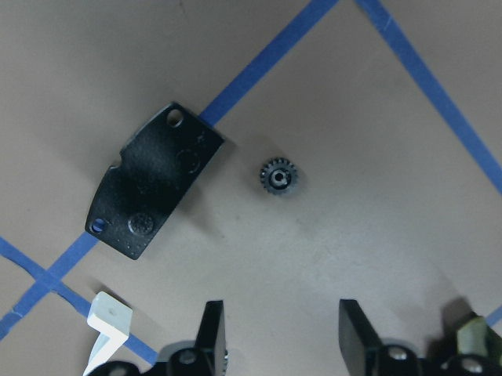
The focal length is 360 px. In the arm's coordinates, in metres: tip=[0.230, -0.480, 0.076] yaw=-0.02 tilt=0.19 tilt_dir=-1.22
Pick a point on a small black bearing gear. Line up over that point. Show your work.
Small black bearing gear: at (278, 174)
Going straight down, the gripper lands at: (263, 245)
Offset right in the image: about 0.008 m
Offset up in the image: about 0.048 m
Image right, in the arm's axes = (cos(yaw), sin(yaw)) = (cos(-0.02), sin(-0.02)) = (1.000, -0.020)
Image up, in the arm's axes = (-sin(yaw), cos(yaw)) = (0.020, 1.000)
Move = offset right * image right + offset up * image up = 0.008 * (1.000, -0.020) + 0.048 * (0.020, 1.000) = (0.009, 0.048) m
Goal = tip + move = (0.230, -0.480) + (0.009, 0.048) = (0.239, -0.432) m
Length of the move = sqrt(0.009^2 + 0.048^2) = 0.049 m
Lined up before the move (within 0.02 m)? 0.049 >= 0.02, so no
